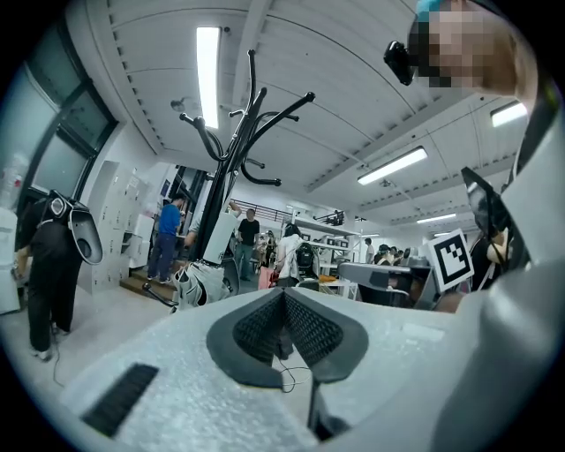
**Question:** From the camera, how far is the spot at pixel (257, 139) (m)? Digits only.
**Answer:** 0.3

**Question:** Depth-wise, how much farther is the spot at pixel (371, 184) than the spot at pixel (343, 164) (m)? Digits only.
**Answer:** 0.4

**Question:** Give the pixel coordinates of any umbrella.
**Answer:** Umbrella not found.

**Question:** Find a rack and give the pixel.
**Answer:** (230, 150)

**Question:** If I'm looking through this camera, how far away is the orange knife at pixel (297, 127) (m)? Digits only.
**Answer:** Orange knife not visible.

